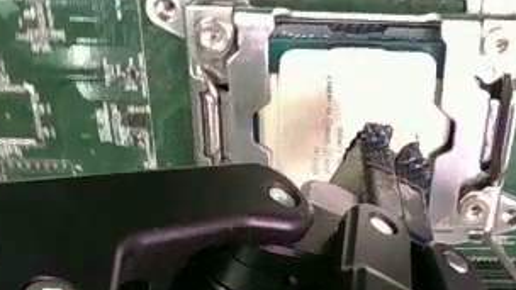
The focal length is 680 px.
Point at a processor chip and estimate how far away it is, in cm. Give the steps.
Position in the image: (330, 92)
Edge pixels: (259, 124), (437, 87)
Span in pixels = √((437 - 259)² + (124 - 87)²) = 182 px
True span ≈ 4.6 cm
Depth = focal length · true span / span in pixels = 680 · 4.6 / 182 = 17.2 cm
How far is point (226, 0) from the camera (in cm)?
16.1
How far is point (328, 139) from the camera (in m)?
0.17
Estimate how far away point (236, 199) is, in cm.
10.6
